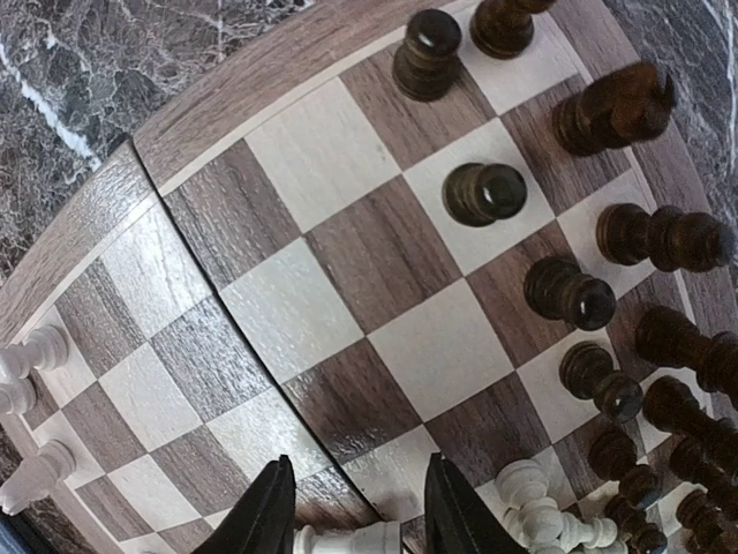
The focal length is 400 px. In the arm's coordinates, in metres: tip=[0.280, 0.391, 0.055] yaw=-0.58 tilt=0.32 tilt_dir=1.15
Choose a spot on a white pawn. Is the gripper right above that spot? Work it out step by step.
White pawn: at (39, 472)
Where the gripper would land: (362, 451)
Gap right in the image ≈ -0.119 m
Gap up in the image ≈ -0.019 m
Image right, in the arm's axes = (cos(yaw), sin(yaw)) = (cos(-0.58), sin(-0.58)) = (0.836, -0.548)
Image up, in the arm's axes = (-sin(yaw), cos(yaw)) = (0.548, 0.836)
Move = gap right * image right + gap up * image up = -0.119 * (0.836, -0.548) + (-0.019) * (0.548, 0.836) = (-0.110, 0.049) m
New position = tip + move = (0.280, 0.391) + (-0.110, 0.049) = (0.170, 0.440) m
Distance to move = sqrt((-0.110)^2 + 0.049^2) = 0.120 m
Lined up (within 0.02 m)? 0.120 >= 0.02, so no
